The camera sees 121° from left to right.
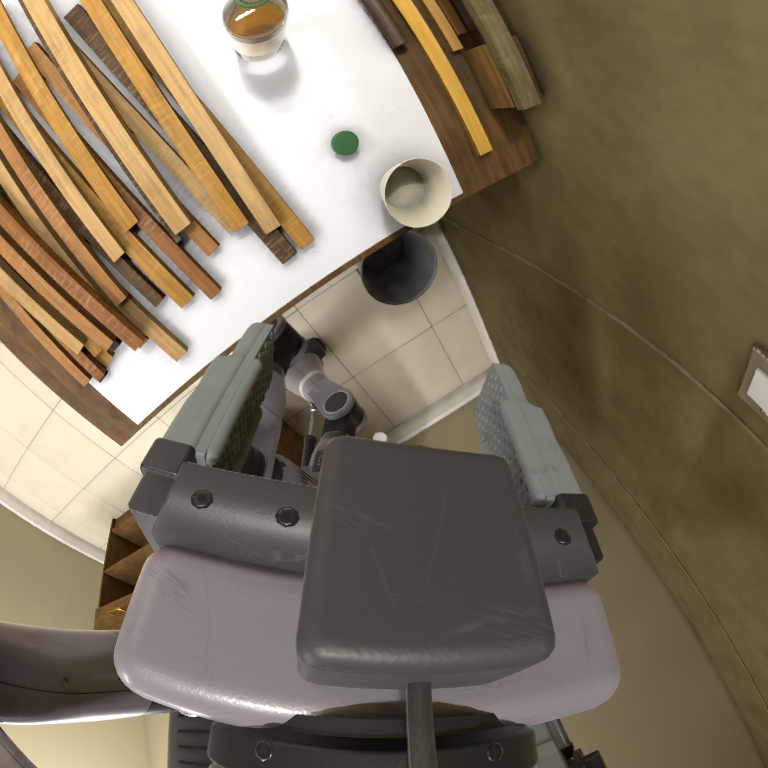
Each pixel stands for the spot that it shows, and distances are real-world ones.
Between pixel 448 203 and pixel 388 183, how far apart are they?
0.084m

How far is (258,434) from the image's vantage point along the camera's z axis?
75.4 centimetres

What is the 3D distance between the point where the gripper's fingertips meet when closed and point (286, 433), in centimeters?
146.2

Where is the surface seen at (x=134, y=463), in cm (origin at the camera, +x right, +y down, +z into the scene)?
(-124.8, 39.8, 148.5)

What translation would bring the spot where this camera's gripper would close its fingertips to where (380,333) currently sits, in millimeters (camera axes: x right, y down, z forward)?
(-13, -200, 1312)

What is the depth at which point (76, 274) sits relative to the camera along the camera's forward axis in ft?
1.079

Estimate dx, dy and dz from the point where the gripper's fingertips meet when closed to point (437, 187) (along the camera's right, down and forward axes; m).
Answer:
(0.069, -0.241, 0.249)

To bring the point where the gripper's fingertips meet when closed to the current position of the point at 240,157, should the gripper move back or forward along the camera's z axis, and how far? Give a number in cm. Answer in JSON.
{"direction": "forward", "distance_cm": 18.0}

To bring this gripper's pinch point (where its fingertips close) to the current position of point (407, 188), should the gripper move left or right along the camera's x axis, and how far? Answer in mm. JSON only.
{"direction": "right", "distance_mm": 32}

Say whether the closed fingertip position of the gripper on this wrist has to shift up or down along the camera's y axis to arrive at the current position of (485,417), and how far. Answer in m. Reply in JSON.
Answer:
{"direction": "down", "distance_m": 0.021}

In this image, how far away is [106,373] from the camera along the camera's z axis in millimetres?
439

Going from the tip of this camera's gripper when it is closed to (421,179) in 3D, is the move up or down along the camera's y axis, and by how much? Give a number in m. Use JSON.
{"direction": "up", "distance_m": 0.263}

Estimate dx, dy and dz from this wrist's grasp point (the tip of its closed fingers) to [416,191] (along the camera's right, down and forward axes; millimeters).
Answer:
(45, -249, 275)

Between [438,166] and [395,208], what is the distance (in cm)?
8.8

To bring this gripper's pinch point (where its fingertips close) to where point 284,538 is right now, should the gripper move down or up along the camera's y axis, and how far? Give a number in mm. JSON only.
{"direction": "down", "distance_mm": 35}

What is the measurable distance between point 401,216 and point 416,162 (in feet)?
0.237

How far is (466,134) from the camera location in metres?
0.398

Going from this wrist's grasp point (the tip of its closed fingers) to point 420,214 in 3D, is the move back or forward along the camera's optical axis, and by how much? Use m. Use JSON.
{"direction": "forward", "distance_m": 0.268}

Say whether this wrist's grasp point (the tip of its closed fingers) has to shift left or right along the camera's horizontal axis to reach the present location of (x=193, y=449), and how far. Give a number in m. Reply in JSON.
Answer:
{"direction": "left", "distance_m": 0.047}

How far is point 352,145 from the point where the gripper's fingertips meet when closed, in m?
0.346
